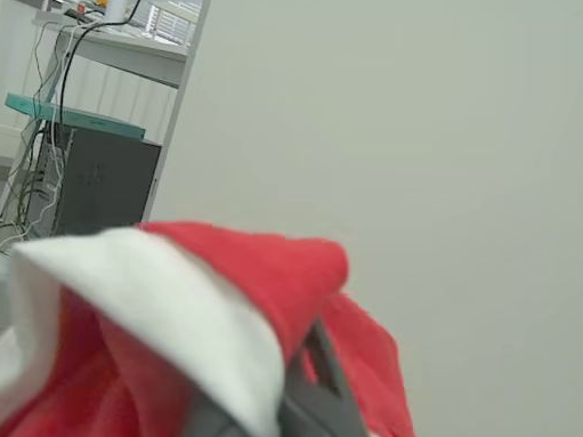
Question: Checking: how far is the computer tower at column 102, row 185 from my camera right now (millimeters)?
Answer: It's 1970 millimeters away.

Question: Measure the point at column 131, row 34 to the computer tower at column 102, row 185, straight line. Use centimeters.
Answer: Estimated: 72.5 centimeters.

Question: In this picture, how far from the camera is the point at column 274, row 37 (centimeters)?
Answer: Maybe 88.8 centimeters.

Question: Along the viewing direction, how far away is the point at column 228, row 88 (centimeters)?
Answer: Roughly 94.8 centimeters from the viewpoint.

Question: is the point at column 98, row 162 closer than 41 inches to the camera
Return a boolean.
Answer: false

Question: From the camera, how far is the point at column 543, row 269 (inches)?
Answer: About 21.9 inches.

